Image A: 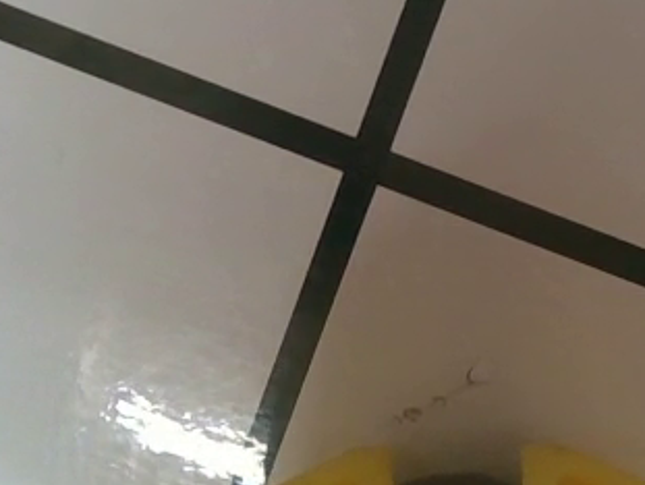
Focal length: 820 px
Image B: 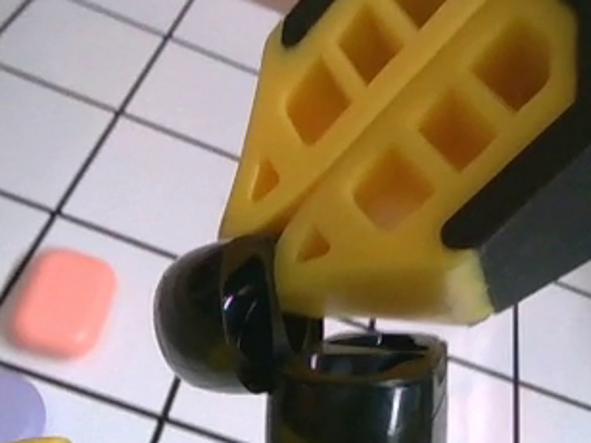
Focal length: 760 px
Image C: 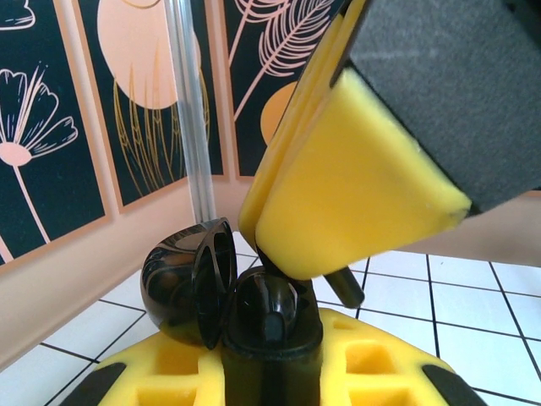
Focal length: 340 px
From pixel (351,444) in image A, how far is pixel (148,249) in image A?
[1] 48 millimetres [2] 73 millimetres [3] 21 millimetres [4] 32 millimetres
4

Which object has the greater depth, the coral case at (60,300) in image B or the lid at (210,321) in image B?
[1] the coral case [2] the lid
1

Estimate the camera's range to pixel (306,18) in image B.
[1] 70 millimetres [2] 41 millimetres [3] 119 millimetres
3

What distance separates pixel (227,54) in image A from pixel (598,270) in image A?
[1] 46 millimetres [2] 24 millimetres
1

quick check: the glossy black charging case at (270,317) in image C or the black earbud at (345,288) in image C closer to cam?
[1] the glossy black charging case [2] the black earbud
1

